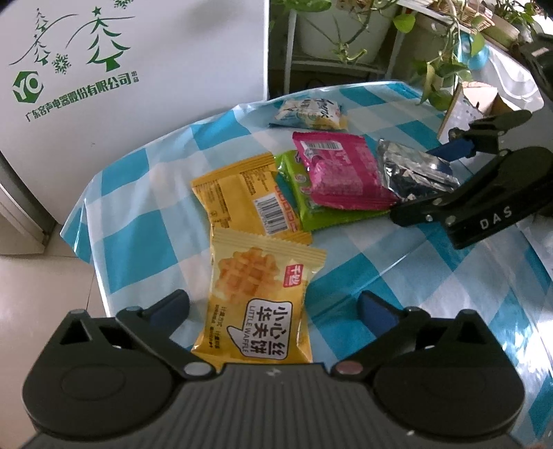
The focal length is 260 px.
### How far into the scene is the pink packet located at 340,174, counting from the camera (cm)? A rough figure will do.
Estimated at 17 cm.

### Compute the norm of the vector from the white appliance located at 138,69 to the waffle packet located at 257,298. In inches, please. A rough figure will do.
It comes to 11 in.

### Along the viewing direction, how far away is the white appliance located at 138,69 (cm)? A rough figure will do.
Maybe 23 cm.

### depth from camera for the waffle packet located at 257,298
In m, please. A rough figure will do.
Maybe 0.14 m.

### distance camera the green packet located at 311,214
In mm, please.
Looks like 168 mm.

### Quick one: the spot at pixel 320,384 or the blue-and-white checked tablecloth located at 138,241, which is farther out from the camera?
That would be the blue-and-white checked tablecloth located at 138,241.

